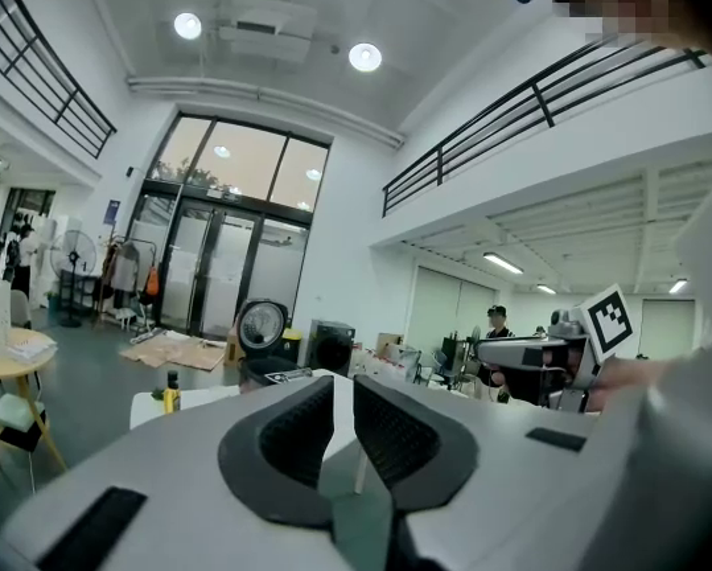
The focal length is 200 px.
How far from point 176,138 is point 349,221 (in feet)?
13.470

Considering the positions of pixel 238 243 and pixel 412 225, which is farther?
pixel 238 243

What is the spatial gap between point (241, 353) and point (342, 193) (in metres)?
3.296

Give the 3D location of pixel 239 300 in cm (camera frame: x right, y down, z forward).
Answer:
(-204.5, 28.3, 318.4)

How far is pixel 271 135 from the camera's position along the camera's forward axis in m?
3.320

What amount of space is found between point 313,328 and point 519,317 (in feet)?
23.616

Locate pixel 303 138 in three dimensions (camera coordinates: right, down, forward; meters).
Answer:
(-1.085, -3.134, 3.530)

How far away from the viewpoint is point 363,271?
149.91 inches

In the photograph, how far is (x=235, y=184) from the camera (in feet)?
10.179

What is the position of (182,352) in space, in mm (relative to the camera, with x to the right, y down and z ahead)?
(-2483, 1001, 2231)

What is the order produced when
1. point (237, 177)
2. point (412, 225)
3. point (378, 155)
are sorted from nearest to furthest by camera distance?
point (412, 225) < point (237, 177) < point (378, 155)

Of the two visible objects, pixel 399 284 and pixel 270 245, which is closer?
pixel 270 245

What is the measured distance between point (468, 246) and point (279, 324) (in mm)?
3575

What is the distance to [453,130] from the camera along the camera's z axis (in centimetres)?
234.0

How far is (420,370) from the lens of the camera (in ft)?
11.190

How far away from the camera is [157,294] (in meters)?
2.556

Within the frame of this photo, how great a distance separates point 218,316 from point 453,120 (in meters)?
5.063

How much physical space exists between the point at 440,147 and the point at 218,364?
442.5 centimetres

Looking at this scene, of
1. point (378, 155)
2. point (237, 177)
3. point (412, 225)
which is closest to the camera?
point (412, 225)

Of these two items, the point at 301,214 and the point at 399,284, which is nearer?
the point at 301,214

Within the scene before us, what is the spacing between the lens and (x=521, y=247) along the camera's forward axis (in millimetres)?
2732

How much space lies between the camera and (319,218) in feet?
11.538

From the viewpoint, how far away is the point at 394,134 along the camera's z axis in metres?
3.540
